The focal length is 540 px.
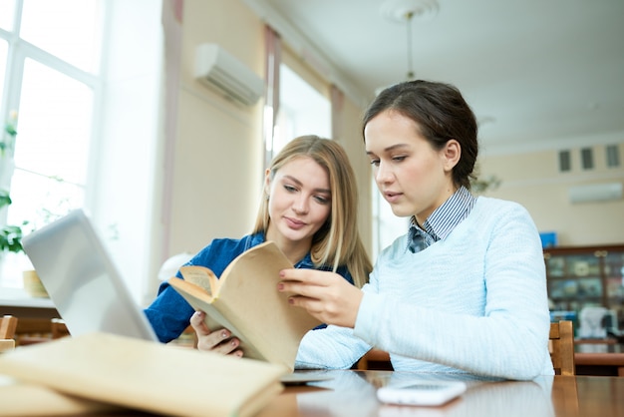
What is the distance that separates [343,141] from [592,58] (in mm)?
2636

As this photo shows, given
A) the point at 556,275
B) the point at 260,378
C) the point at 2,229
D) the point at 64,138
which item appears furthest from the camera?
the point at 556,275

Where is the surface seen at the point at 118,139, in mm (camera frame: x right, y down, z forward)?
(-1205, -430, 3379)

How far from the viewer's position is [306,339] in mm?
1121

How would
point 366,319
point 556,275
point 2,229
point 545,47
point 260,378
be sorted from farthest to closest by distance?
point 556,275 → point 545,47 → point 2,229 → point 366,319 → point 260,378

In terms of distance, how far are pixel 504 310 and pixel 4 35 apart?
2.95m

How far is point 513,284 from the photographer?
2.96 ft

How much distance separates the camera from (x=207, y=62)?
12.0 feet

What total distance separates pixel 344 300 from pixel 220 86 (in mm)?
3279

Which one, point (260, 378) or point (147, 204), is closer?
point (260, 378)

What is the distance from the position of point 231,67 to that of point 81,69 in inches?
37.8

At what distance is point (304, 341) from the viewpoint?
3.63 feet

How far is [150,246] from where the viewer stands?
3191 mm

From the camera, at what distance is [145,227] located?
10.5ft

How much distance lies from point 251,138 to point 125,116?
1.12 m

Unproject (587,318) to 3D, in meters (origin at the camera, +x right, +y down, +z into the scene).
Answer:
(3.26, 1.30, 6.44)

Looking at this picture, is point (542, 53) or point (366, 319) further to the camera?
point (542, 53)

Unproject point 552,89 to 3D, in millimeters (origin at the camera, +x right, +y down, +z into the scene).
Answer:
(2753, -1362, 6219)

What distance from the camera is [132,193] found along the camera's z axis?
3.27 meters

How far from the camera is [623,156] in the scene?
7.50m

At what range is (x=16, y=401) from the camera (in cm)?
41

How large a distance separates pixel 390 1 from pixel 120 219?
2.78m

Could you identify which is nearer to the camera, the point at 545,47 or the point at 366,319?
the point at 366,319
